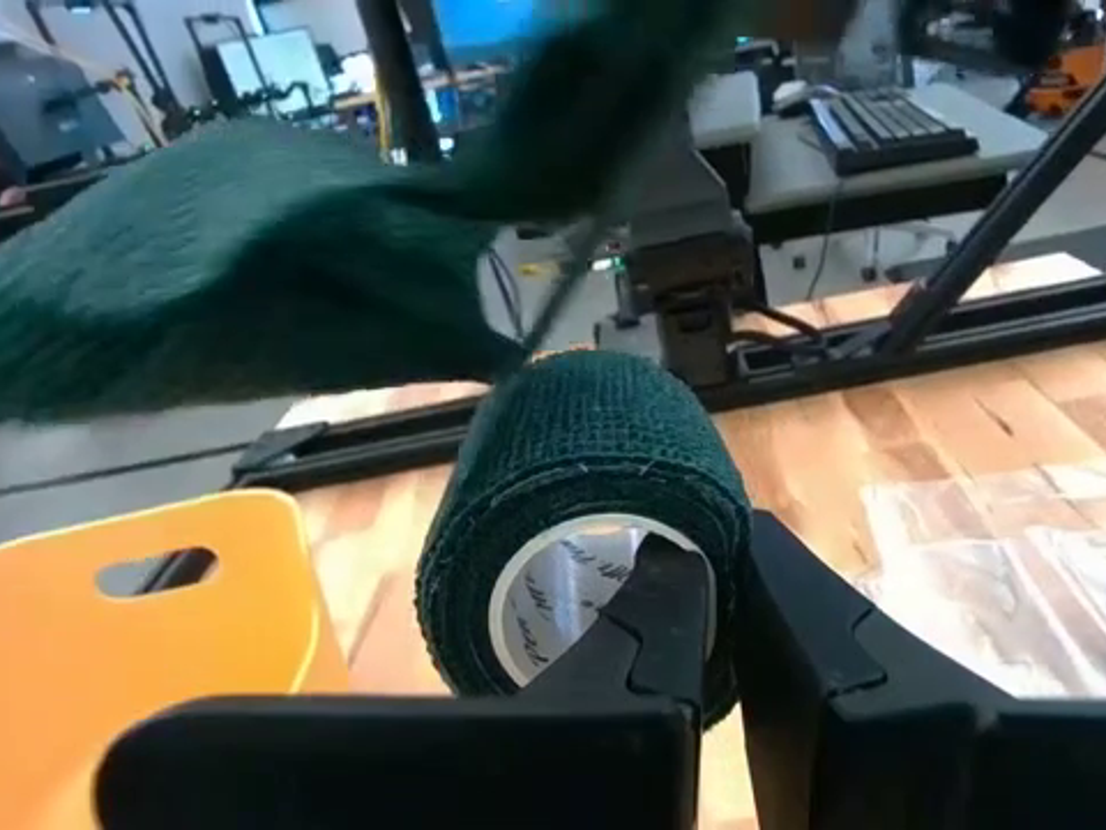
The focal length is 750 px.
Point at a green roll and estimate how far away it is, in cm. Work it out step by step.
Location: (593, 469)
Edges: (438, 510), (742, 549)
Apparent size = √((742 - 438)² + (549 - 510)²) = 306 px
Actual size ≈ 4.2 cm
Depth = focal length · actual size / apparent size = 750 · 4.2 / 306 = 10.3 cm
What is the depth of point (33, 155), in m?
3.40
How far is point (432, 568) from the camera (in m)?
0.10
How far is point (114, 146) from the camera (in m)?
3.70
